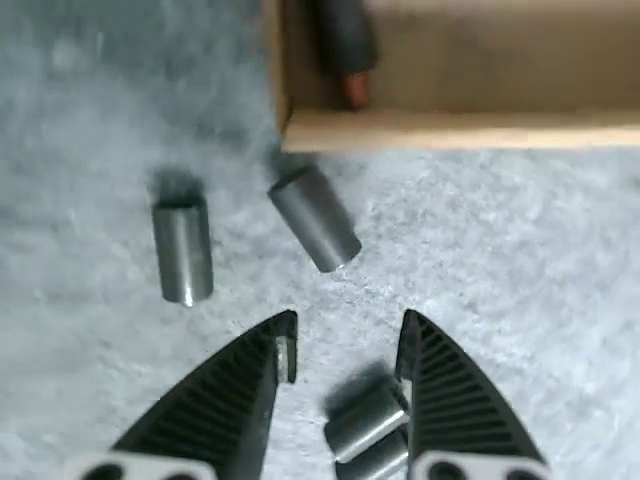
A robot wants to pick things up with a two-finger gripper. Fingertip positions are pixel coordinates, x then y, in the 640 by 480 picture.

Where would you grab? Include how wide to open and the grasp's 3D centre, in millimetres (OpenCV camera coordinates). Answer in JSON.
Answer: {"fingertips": [[130, 249], [242, 246]], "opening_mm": 38, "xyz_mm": [-51, 3, 159]}

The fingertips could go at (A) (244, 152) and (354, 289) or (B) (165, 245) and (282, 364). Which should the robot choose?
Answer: A

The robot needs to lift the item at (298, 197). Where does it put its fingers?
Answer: [[267, 244], [364, 186]]

